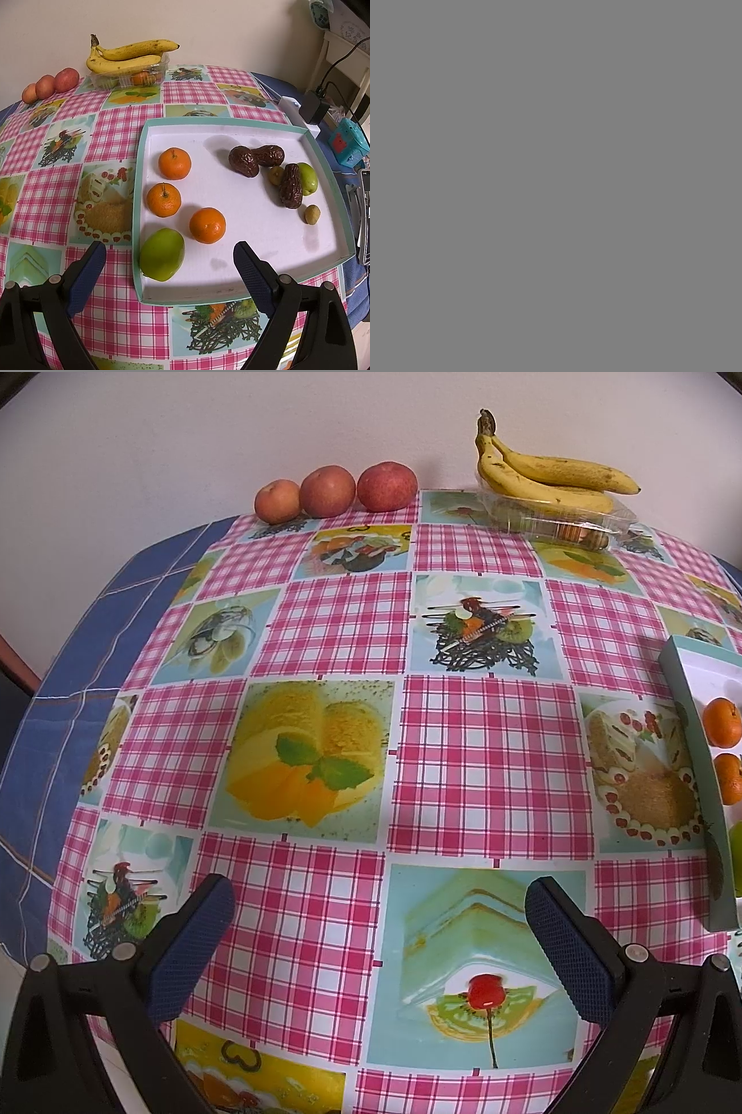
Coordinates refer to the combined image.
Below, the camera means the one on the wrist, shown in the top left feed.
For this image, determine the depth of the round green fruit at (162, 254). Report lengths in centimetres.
14.0cm
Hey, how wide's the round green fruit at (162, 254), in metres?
0.038m
